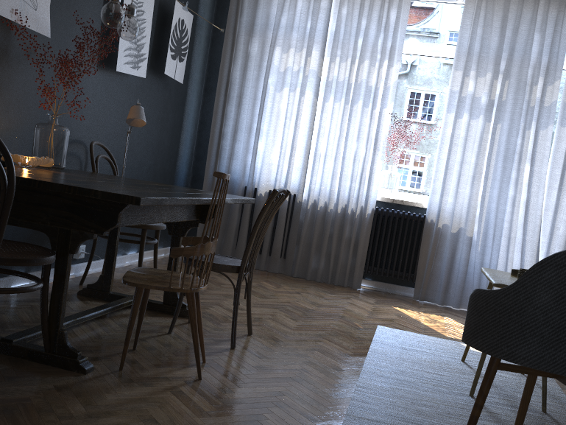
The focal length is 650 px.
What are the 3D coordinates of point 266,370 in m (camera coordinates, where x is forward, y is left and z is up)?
(2.92, 0.08, -0.71)

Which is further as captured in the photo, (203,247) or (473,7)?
(473,7)

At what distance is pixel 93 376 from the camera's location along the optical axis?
2473 millimetres

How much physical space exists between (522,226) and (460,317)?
975 mm

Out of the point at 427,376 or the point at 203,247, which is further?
the point at 427,376

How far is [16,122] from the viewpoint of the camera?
11.5 ft

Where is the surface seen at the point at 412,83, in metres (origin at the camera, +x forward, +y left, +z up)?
(6.05, -1.18, 1.17)

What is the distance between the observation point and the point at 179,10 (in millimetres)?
5146

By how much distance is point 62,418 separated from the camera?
6.68ft

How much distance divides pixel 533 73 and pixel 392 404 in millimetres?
3688

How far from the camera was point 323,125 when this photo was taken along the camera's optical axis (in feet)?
19.0

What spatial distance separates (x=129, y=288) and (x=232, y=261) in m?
1.17

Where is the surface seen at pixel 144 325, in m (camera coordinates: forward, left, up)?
(3.35, 0.72, -0.59)

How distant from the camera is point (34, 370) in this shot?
2.42 metres

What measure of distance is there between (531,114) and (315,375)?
3438mm

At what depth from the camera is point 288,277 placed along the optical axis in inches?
230

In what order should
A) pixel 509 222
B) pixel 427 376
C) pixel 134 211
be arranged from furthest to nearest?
pixel 509 222 > pixel 427 376 > pixel 134 211

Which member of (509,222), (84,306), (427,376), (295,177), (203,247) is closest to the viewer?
(203,247)

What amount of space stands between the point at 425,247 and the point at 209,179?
2.04 metres

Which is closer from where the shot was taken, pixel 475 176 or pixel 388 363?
pixel 388 363

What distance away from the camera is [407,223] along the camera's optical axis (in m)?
5.72

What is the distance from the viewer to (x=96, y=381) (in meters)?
2.42

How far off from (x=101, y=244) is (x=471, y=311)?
302 centimetres
